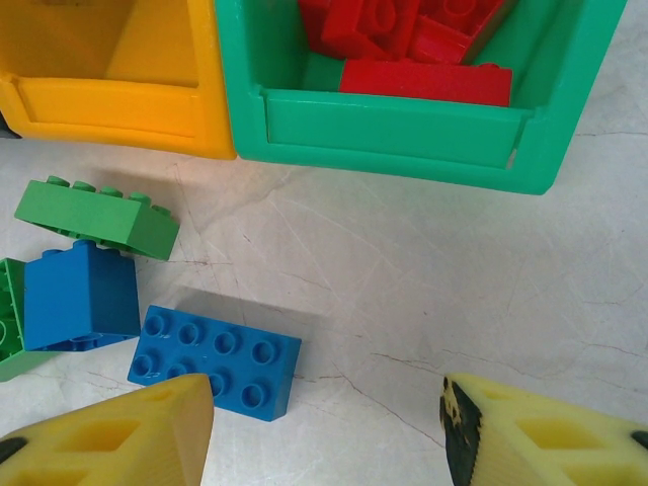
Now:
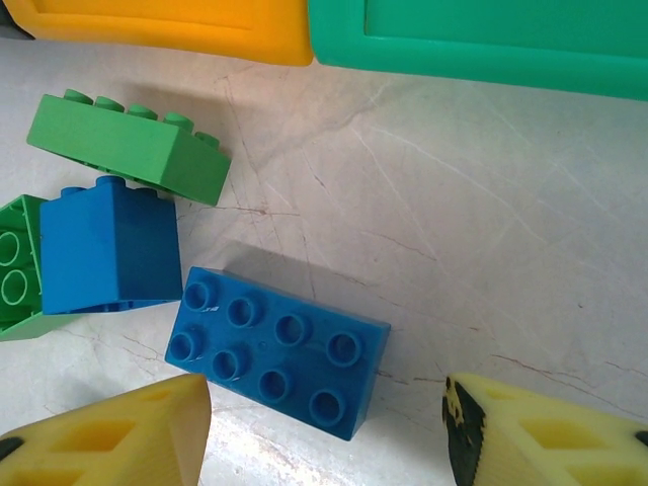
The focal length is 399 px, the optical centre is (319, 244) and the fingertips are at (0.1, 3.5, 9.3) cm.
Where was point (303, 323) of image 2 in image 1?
[234, 337]
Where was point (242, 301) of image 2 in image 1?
[189, 326]
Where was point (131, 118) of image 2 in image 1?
[102, 197]
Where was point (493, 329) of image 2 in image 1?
[371, 335]
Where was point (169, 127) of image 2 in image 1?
[133, 202]
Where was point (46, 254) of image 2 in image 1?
[29, 302]
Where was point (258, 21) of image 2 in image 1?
[198, 133]
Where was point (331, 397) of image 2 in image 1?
[255, 389]
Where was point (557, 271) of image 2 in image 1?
[409, 291]
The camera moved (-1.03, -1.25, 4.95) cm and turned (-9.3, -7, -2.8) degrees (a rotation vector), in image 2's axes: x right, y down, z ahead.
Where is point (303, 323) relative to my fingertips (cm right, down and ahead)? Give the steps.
In image 1: (234, 337)
Lens distortion: small
With the camera's turn undone = (234, 337) rotated by (9.3, 7, 2.8) degrees = (283, 267)
Shift in y = 267 - 323 = -56 px
Pixels from centre = 267 - 244 = 23 px
Depth = (focal length * move down - pixels from centre * move ahead) / shift = (399 * (-1.25) - 23 * 4.95) / (-56) = (-498.75 - 113.85) / (-56) = -612.6 / (-56) = 10.9 cm
Right of the camera = (x - centre x) * depth / focal length = (303 - 319) * 10.9 / 399 = -0.4 cm
Down from the camera = (y - centre y) * depth / focal length = (323 - 244) * 10.9 / 399 = 2.2 cm
From the fingertips = (right, down, depth) - fingertips = (-0.4, 2.2, 10.9) - (0.1, 3.5, 9.3) = (-0.5, -1.3, 1.6) cm
Between the fingers? no
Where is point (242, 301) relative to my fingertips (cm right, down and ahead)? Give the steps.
In image 1: (189, 326)
Lens distortion: small
With the camera's turn undone = (189, 326) rotated by (9.3, 7, 2.8) degrees = (241, 254)
Shift in y = 254 - 301 = -47 px
Pixels from centre = 254 - 244 = 10 px
Depth = (focal length * move down - pixels from centre * move ahead) / shift = (399 * (-1.25) - 10 * 4.95) / (-47) = (-498.75 - 49.5) / (-47) = -548.25 / (-47) = 11.7 cm
Right of the camera = (x - centre x) * depth / focal length = (242 - 319) * 11.7 / 399 = -2.3 cm
Down from the camera = (y - centre y) * depth / focal length = (301 - 244) * 11.7 / 399 = 1.7 cm
From the fingertips = (right, down, depth) - fingertips = (-2.3, 1.7, 11.7) - (0.1, 3.5, 9.3) = (-2.4, -1.8, 2.4) cm
Between the fingers? no
